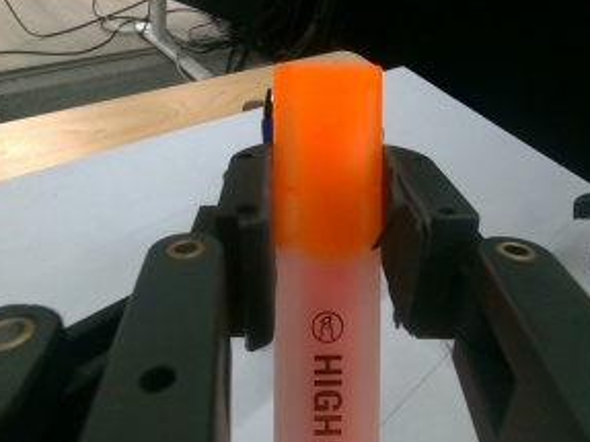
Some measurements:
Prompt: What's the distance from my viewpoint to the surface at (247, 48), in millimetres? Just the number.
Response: 1961

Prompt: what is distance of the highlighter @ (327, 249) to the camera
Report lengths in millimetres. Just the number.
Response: 100

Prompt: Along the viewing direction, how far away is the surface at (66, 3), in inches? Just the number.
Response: 76.7

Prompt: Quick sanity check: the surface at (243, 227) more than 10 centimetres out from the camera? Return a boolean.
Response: false

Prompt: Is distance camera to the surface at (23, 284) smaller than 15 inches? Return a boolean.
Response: true

